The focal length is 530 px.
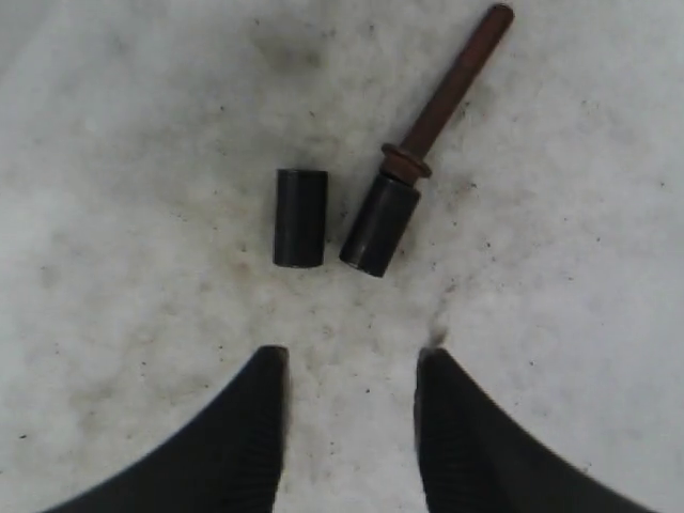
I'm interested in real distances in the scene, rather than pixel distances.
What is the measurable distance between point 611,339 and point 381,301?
0.313ft

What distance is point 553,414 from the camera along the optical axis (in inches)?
8.42

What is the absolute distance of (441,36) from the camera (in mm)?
189

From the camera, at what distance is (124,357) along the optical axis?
0.620 ft

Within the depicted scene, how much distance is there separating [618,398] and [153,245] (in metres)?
0.191

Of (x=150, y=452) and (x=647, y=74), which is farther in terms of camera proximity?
(x=647, y=74)

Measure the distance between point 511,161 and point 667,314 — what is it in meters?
0.091

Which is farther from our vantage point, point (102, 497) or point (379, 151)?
point (379, 151)

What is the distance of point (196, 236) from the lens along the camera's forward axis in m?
0.187

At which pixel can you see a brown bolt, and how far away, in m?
(460, 80), 0.184 m

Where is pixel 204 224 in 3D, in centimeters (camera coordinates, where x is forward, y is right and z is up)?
(18.6, -4.9, 0.3)

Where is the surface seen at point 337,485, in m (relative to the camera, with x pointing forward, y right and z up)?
(0.206, -0.002, -0.098)

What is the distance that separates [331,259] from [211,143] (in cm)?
5.9

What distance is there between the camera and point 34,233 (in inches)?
7.07

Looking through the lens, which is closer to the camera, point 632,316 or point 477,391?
point 477,391

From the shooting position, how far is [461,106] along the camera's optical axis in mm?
193

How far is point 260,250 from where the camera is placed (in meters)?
0.190

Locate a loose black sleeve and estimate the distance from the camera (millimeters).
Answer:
(300,217), 176 millimeters

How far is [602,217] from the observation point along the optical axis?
20.5cm
